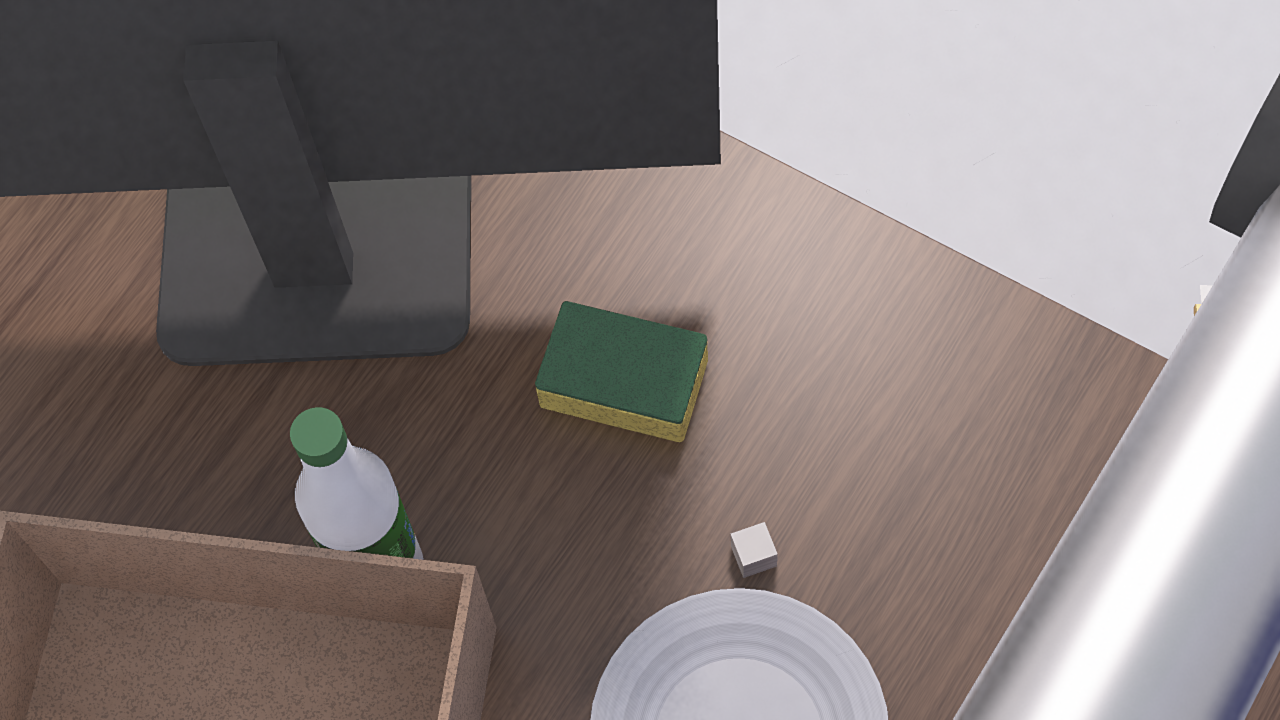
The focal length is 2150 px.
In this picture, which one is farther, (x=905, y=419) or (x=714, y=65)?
(x=905, y=419)

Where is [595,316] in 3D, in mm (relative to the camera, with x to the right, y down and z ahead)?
(-30, -30, 1461)

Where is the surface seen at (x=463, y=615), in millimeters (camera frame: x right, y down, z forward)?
(-106, 153, 1289)

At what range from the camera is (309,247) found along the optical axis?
146.1cm

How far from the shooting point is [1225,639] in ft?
2.32

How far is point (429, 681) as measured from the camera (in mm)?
1394

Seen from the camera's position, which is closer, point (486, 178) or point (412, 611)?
point (412, 611)

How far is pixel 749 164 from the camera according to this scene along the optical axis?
1.55 metres

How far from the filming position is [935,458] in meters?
1.45

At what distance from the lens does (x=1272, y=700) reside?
4.484ft

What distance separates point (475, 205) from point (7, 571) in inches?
16.60

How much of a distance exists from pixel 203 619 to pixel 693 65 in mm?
487

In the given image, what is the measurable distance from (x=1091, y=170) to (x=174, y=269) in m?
1.11

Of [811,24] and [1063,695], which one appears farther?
[811,24]

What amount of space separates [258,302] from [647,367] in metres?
0.28

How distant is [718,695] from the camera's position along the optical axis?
4.529 feet

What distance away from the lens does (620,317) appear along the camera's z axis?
4.789ft
